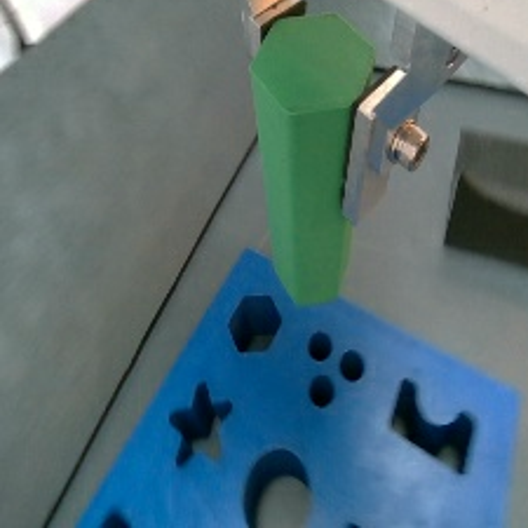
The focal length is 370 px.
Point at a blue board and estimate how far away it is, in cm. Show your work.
Pixel: (383, 425)
Opposite edges: (163, 389), (510, 389)
Size in pixels = 510 - 163 = 347 px
Real size ~ 24.7 cm
Depth = focal length * real size / size in pixels = 370 * 24.7 / 347 = 26.3 cm
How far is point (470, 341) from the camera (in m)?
0.322
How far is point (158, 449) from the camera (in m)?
0.252
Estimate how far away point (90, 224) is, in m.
0.337
